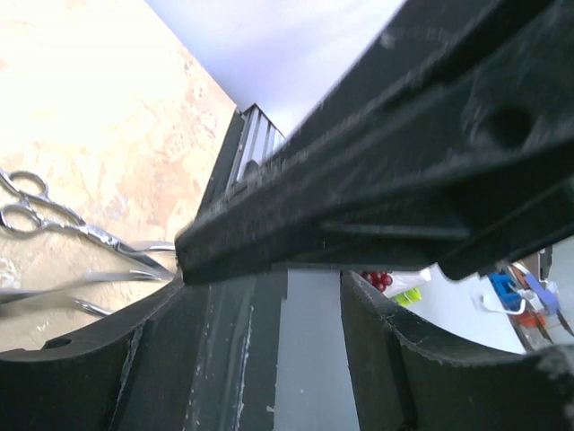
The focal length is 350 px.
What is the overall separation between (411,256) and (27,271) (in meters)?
0.252

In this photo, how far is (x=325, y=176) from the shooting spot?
2.96 inches

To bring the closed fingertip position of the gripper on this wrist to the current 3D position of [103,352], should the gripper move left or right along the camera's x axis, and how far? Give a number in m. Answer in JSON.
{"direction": "left", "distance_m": 0.027}

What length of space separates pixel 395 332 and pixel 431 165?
39 mm

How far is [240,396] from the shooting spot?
32.8 centimetres

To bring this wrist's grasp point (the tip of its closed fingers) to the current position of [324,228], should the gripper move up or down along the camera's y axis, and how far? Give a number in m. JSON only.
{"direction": "up", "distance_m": 0.022}

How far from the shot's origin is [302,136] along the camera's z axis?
0.079 m

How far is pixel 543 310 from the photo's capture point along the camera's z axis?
2210mm

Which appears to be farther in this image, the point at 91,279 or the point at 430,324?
the point at 91,279

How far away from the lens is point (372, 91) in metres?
0.074

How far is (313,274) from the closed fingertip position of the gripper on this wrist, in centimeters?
43.1

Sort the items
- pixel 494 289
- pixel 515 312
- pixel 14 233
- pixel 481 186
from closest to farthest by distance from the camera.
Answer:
pixel 481 186
pixel 14 233
pixel 515 312
pixel 494 289

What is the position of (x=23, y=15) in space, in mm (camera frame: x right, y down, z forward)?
(-260, -196, 335)

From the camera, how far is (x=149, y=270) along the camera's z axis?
1.046 ft

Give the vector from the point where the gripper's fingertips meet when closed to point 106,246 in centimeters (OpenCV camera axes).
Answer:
(-14.9, -0.1, 14.4)

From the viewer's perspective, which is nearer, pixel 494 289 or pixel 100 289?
pixel 100 289

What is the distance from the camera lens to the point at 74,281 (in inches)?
10.18

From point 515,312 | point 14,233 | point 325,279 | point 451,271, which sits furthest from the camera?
point 515,312

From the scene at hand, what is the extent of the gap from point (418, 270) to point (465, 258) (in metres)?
0.015

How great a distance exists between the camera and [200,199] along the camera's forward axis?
0.432m

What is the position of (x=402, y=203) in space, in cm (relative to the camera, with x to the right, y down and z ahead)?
(3.0, -0.4, 9.5)

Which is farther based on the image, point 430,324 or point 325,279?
point 325,279

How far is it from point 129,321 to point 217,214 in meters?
0.034

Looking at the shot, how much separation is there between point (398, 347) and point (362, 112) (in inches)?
1.93

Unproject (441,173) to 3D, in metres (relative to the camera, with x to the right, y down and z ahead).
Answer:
(0.028, -0.008, 0.066)

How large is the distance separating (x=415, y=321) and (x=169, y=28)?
68.5 centimetres

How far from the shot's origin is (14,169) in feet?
0.852
